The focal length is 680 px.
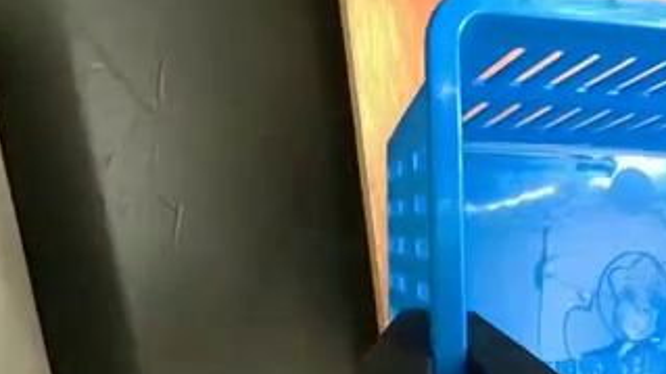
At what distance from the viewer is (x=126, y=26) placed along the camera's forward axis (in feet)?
0.70

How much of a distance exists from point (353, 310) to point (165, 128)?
3.19 inches

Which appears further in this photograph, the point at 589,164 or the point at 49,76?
the point at 49,76

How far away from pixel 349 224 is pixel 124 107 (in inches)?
3.04

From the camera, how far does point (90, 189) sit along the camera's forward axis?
21.1cm

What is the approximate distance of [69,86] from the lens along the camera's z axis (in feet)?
0.69

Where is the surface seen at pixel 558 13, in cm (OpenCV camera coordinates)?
(3.1, -2.4, 9.3)

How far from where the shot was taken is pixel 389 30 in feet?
0.60

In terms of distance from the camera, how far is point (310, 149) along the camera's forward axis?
8.62 inches

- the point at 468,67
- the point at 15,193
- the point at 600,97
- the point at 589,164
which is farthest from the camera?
the point at 15,193

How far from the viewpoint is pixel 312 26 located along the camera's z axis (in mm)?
221

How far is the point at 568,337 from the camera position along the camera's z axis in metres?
0.18

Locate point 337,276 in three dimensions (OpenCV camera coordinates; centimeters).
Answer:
(0.2, 2.9, 21.7)

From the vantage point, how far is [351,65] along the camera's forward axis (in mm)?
184

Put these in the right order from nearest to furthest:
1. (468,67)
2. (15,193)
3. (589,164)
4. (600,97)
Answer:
(468,67) < (600,97) < (589,164) < (15,193)

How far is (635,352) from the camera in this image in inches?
7.10

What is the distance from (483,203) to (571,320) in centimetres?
4.0

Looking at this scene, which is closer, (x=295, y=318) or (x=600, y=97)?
(x=600, y=97)

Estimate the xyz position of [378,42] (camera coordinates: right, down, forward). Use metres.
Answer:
(0.013, -0.038, 0.183)

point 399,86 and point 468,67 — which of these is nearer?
point 468,67

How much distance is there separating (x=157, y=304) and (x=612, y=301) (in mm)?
134

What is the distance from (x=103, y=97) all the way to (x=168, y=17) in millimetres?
31
